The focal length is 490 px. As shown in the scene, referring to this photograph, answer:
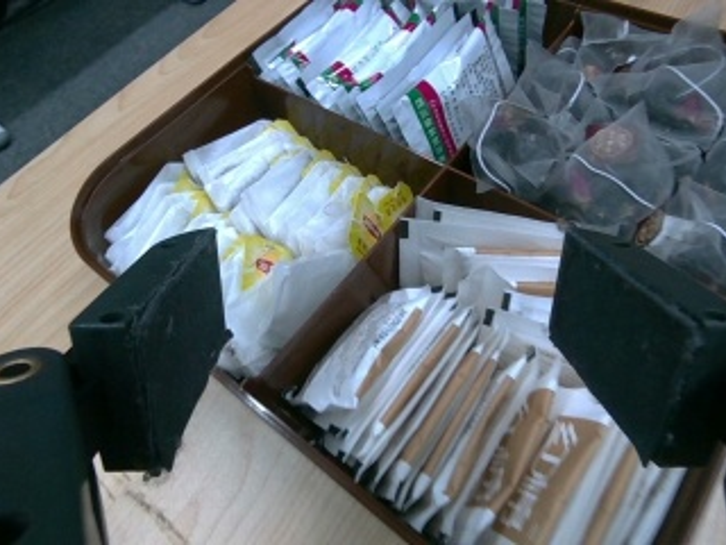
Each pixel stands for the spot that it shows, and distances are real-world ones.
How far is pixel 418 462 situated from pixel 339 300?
6.6 cm

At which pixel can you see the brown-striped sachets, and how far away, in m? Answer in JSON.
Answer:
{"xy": [466, 428], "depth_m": 0.158}

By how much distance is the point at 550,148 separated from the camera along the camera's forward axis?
0.653 ft

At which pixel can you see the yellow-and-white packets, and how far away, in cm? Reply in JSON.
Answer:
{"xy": [273, 198], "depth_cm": 23.4}

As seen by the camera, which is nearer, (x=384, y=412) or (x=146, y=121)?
(x=384, y=412)

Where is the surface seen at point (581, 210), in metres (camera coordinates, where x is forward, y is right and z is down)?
(0.189, 0.083, -0.024)

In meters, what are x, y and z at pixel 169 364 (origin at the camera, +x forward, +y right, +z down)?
(0.080, -0.032, 0.015)

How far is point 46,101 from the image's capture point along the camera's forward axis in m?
1.515

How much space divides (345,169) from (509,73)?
0.326 ft

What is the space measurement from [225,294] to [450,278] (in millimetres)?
95

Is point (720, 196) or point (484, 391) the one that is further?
point (720, 196)

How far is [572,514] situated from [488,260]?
0.289 ft

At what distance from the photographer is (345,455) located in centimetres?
15.8

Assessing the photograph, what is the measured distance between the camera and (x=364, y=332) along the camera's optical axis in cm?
18.4

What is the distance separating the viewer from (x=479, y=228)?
193mm

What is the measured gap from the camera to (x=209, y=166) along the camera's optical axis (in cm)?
25.4

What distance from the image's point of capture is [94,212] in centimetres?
21.9

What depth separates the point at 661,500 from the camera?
13.5 cm
